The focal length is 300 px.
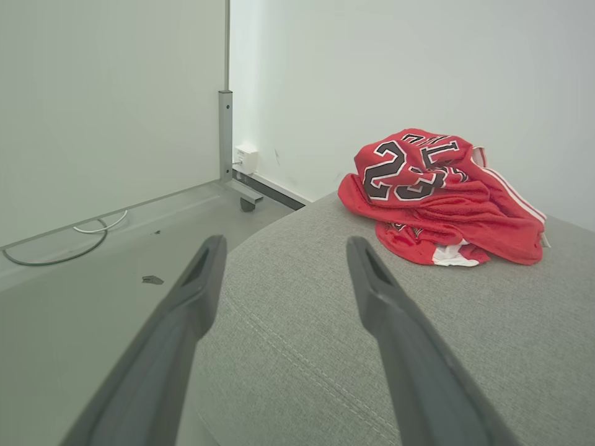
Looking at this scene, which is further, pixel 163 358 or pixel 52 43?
pixel 52 43

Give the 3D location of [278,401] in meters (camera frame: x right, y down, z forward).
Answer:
(-0.016, 0.149, 0.240)

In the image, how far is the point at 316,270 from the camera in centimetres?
31.8

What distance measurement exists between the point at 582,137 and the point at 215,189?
1.01 metres

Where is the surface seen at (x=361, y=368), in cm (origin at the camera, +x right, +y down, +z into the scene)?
(5.2, 11.9, 24.0)

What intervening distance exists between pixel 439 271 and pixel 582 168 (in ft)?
1.70

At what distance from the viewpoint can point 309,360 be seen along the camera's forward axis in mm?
250

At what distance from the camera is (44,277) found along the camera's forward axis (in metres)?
0.68

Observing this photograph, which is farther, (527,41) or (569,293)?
(527,41)

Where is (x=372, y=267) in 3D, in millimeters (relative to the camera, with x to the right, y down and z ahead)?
(22, 13, 90)

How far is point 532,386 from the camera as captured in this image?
224mm

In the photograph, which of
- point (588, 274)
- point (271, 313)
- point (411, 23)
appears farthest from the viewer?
point (411, 23)

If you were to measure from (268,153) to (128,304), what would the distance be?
0.67m

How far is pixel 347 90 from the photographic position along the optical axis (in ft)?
2.70

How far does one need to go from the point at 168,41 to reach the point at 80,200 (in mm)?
466

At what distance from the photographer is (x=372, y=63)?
76.4 cm

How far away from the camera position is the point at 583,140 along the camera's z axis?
0.58 m

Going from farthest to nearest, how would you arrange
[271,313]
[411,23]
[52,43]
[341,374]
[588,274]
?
[411,23], [52,43], [588,274], [271,313], [341,374]

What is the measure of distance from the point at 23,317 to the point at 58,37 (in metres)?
0.60

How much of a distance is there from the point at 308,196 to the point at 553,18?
690 mm

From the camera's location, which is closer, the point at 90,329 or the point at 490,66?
the point at 90,329

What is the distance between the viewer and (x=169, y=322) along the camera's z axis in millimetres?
67

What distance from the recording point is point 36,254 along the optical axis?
2.386 feet
